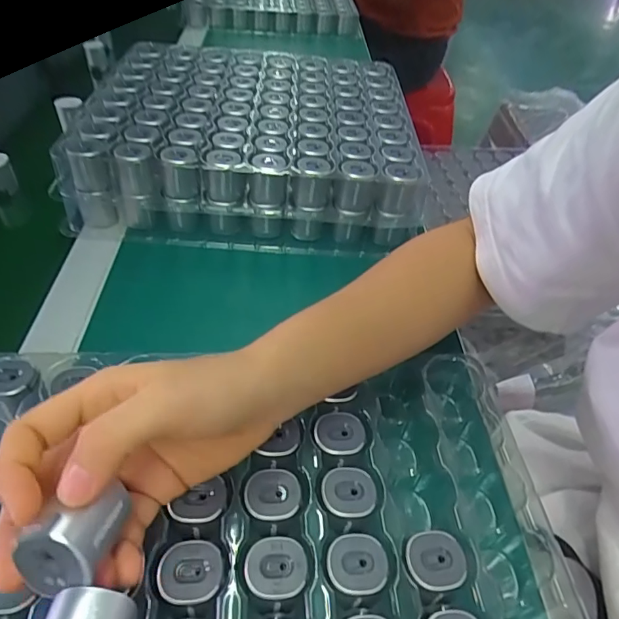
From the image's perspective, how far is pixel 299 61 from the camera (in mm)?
623

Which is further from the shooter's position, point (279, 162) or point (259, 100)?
point (259, 100)

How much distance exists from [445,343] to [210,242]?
9.36 inches

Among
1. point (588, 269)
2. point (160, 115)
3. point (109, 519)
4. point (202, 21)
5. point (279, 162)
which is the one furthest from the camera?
point (202, 21)

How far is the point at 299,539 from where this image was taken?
0.239 m

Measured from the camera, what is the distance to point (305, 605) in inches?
8.58

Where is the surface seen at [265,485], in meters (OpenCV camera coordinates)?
(-0.024, 0.094, 0.257)

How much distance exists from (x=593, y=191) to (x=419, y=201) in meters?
0.219

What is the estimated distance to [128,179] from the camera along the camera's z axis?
0.433 m

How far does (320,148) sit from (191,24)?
0.749m

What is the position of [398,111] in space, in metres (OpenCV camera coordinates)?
(0.099, -0.221, 0.538)

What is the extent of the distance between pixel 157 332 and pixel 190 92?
0.266m

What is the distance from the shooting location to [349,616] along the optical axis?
0.217 meters

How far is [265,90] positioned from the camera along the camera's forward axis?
54.6cm

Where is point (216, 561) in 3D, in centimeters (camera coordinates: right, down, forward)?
(-4.4, 11.9, 22.7)

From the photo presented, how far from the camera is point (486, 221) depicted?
12.69 inches

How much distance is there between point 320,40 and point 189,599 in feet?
3.420

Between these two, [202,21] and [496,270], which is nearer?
[496,270]

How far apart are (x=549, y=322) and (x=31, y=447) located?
295 mm

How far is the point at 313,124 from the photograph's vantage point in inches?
19.51

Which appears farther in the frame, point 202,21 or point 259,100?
point 202,21

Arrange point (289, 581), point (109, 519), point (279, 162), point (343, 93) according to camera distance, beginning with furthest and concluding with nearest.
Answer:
point (343, 93) → point (279, 162) → point (289, 581) → point (109, 519)

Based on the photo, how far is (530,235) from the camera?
0.278m
